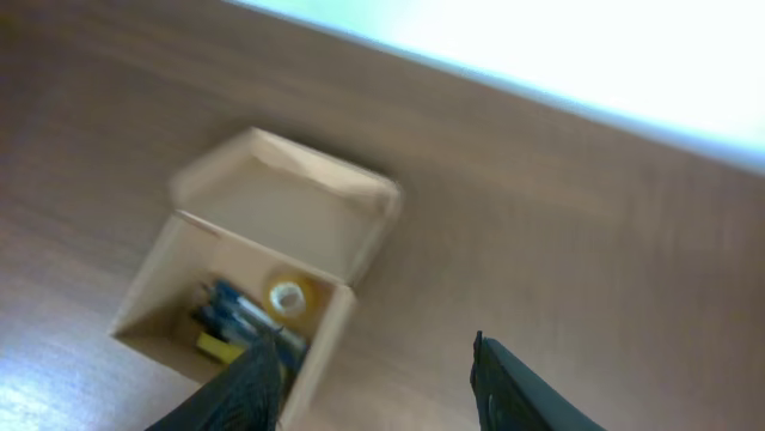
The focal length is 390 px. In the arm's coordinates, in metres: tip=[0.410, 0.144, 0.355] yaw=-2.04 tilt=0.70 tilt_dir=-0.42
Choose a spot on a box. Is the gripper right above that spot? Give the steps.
Box: pixel (285, 210)
Where the gripper would land: (393, 330)
Offset right in the image ≈ -0.117 m
Offset up in the image ≈ 0.127 m
Image right, in the arm's axes = (cos(yaw), sin(yaw)) = (cos(-2.04), sin(-2.04)) = (-0.452, -0.892)
Image up, in the arm's axes = (-sin(yaw), cos(yaw)) = (0.892, -0.452)
Move = offset right × image right + offset up × image up = -0.117 × (-0.452, -0.892) + 0.127 × (0.892, -0.452) = (0.166, 0.047) m
New position = tip + move = (0.410, 0.144) + (0.166, 0.047) = (0.576, 0.191) m
Length of the move = √(0.166² + 0.047²) = 0.173 m
Lined up (within 0.02 m)? 0.173 ≥ 0.02, so no
